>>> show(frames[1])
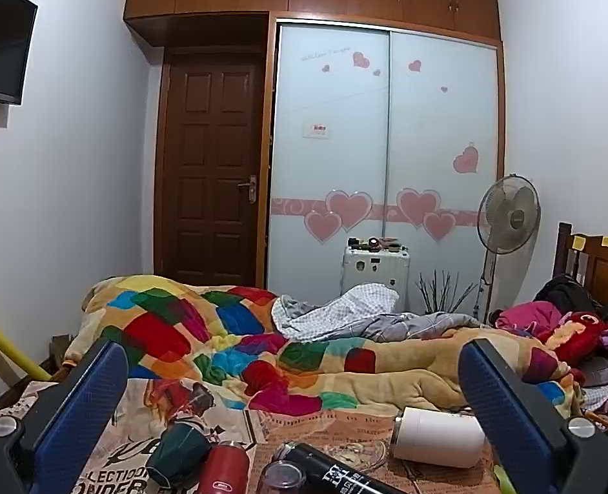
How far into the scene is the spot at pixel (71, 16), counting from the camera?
Roughly 1543 mm

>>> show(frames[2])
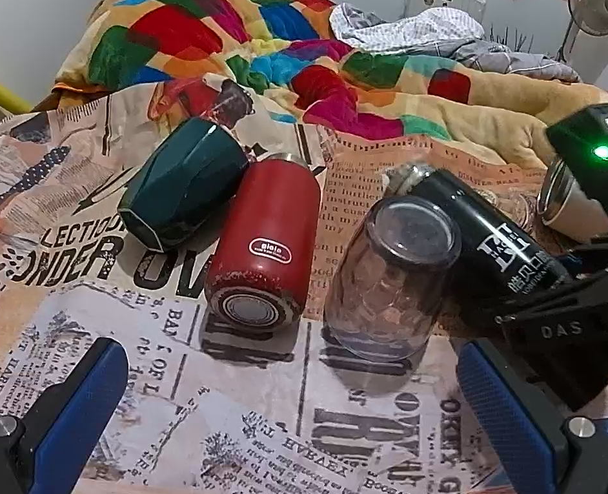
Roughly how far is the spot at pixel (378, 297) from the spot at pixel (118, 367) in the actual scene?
Roughly 140 mm

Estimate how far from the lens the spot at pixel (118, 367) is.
Roughly 104 mm

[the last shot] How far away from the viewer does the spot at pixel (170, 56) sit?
Roughly 578 mm

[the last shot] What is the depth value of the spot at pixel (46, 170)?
Roughly 467 mm

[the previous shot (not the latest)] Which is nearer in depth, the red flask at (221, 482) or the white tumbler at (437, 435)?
The red flask

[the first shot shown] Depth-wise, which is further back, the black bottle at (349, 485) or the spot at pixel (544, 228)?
The spot at pixel (544, 228)

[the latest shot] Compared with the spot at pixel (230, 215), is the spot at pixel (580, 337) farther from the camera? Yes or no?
No

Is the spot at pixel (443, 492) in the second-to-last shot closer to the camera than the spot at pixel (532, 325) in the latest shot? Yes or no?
No

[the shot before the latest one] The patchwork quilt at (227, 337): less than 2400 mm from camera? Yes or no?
Yes

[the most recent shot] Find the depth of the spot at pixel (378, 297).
Roughly 208 mm

